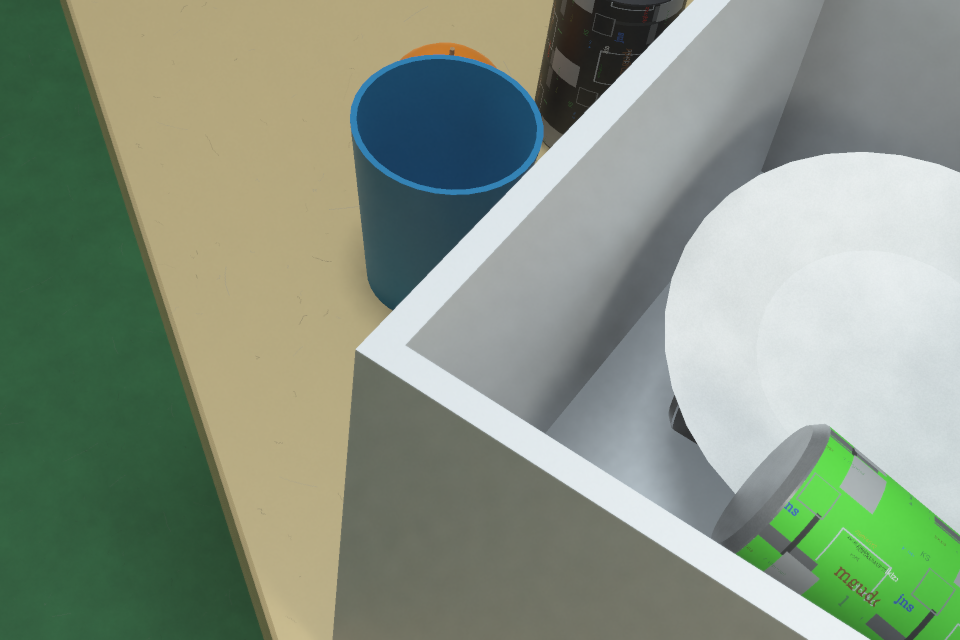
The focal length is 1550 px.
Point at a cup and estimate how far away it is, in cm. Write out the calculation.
Location: (434, 147)
Edge pixels: (360, 215), (500, 70)
Size in the image = √((500 − 360)² + (215 − 70)²) = 202 px
Actual size ≈ 9.4 cm
Distance = focal length × actual size ÷ size in the image = 1550 × 9.4 ÷ 202 = 72.1 cm
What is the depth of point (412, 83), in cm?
73.2
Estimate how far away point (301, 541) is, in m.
0.687
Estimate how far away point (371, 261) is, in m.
0.753
